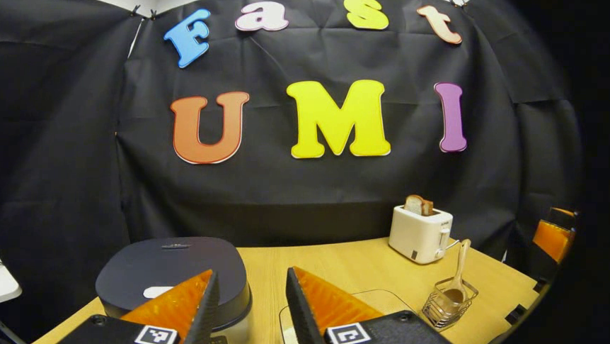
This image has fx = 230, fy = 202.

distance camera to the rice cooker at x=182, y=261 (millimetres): 239
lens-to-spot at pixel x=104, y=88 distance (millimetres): 571
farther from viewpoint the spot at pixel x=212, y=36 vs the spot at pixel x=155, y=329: spot at pixel x=212, y=36
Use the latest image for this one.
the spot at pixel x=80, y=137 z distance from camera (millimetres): 491
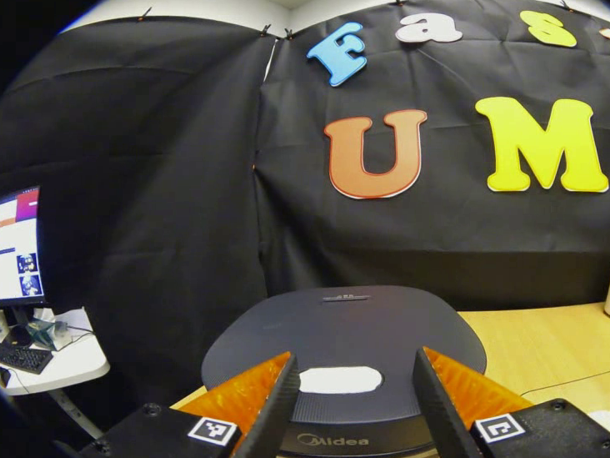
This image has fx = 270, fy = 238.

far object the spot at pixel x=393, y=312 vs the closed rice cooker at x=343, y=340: spot at pixel x=393, y=312
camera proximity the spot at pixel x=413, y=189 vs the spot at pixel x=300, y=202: spot at pixel x=413, y=189
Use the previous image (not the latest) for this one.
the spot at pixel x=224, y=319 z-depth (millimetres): 167
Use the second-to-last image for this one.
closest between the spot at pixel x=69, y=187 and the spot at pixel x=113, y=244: spot at pixel x=69, y=187
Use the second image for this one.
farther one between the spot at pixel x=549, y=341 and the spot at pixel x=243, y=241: spot at pixel x=243, y=241
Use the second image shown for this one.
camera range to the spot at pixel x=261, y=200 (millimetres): 842
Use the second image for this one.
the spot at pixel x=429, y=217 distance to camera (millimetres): 559
